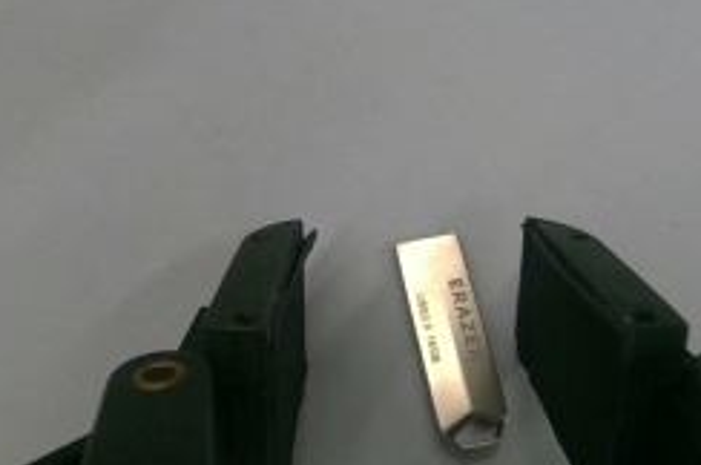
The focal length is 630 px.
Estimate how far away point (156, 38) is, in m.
0.14
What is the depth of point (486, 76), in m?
0.13
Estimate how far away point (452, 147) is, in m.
0.13
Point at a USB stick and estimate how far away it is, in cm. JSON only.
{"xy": [449, 337], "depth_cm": 11.1}
